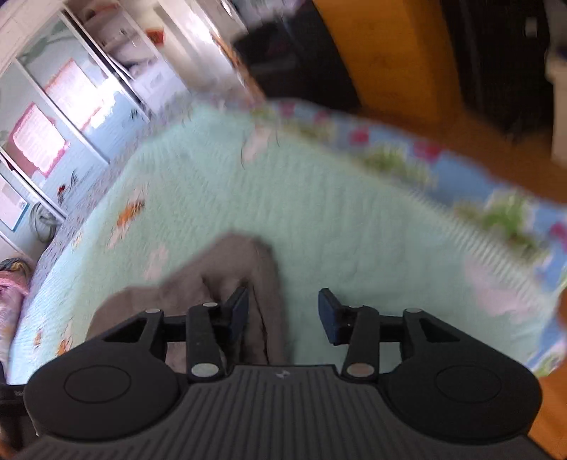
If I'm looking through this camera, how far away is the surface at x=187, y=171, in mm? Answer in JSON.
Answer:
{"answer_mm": 421}
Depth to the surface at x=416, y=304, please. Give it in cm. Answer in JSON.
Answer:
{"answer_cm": 12.6}
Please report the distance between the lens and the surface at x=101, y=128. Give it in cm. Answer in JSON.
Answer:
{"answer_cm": 182.2}
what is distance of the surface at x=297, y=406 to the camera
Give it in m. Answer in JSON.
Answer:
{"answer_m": 0.048}
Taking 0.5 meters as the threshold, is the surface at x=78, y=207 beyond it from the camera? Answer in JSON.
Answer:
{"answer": true}
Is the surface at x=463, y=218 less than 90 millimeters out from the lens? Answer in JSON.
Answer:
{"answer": false}
